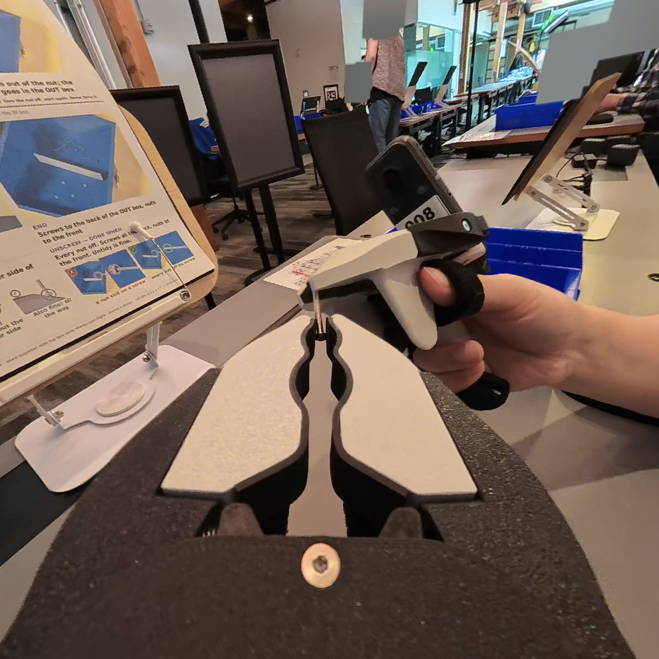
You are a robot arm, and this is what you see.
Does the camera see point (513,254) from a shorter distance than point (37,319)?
No
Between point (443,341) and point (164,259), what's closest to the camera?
point (443,341)
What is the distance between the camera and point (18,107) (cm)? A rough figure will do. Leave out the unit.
30
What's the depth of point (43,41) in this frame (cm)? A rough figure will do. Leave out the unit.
32
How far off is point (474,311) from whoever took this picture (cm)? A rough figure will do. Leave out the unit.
17
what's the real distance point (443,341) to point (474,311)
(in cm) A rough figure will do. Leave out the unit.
3
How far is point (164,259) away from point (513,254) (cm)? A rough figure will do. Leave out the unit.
51
